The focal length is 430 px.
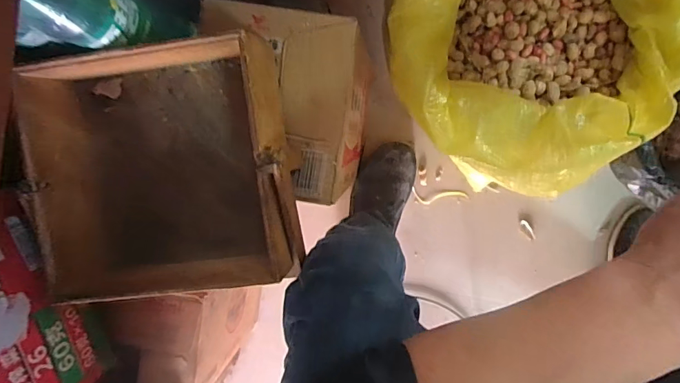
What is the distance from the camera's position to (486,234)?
80.6 cm

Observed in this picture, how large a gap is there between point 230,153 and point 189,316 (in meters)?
0.228

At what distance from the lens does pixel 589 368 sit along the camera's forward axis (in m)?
0.228

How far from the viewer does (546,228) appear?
30.80 inches

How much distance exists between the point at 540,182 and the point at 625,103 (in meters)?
0.128

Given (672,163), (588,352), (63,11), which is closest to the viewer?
(588,352)

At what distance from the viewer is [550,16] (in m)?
0.499

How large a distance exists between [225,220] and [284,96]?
0.176m

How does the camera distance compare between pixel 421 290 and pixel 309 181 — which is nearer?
pixel 309 181

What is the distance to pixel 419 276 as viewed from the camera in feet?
2.724

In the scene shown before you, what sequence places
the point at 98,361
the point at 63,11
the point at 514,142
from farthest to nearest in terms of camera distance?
the point at 98,361
the point at 514,142
the point at 63,11

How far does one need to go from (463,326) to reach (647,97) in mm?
373

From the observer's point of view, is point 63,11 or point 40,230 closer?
point 63,11

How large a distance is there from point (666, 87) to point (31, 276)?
738mm

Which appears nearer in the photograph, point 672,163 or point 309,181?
point 309,181

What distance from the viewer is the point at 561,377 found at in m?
0.233

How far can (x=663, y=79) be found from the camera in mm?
446

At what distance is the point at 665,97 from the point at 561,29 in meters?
0.139

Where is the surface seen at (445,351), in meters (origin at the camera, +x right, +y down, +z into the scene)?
(0.064, 0.095, 0.263)

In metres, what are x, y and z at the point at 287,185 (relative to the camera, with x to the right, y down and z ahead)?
(-0.054, -0.007, 0.465)

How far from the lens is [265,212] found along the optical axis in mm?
444

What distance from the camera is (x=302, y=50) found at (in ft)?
1.662

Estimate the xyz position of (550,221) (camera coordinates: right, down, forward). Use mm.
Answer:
(389, 55, 779)
